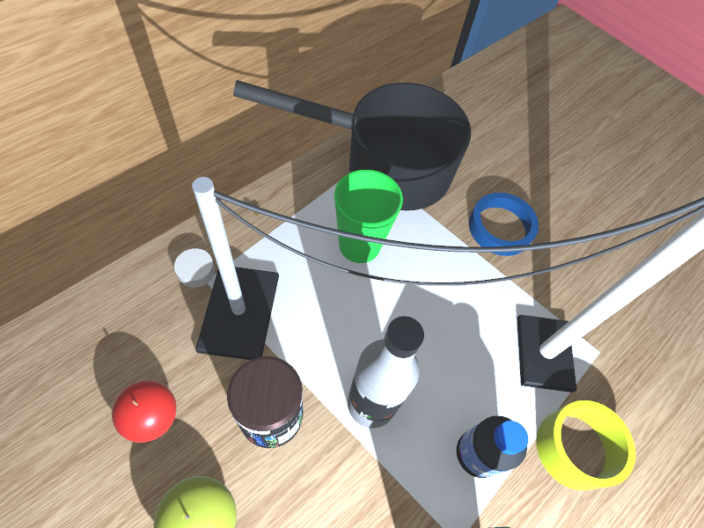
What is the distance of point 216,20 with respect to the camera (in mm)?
780

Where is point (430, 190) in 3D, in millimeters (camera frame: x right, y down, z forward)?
(113, -106, 705)

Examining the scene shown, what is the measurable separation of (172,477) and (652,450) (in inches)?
22.24

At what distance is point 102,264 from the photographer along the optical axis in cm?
100.7

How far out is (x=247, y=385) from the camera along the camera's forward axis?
48.4 centimetres

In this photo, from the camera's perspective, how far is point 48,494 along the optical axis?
0.520 meters

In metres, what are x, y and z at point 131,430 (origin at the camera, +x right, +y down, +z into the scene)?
(-0.229, 0.173, 0.510)

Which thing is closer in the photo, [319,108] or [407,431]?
[407,431]

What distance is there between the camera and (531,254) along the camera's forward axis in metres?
0.720

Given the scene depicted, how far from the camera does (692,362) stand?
657mm

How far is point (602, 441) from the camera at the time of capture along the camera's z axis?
59.4cm

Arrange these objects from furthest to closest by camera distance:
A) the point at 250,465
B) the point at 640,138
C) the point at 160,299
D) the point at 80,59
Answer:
the point at 640,138
the point at 80,59
the point at 160,299
the point at 250,465

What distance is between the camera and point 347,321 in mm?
644

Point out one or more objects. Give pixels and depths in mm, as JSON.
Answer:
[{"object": "cup", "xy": [365, 206], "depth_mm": 674}, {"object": "bottle", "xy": [492, 447], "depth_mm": 492}]

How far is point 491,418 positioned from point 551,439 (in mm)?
90

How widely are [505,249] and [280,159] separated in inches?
32.52

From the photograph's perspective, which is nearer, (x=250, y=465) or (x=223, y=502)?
(x=223, y=502)

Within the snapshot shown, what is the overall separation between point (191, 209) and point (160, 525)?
2.414ft
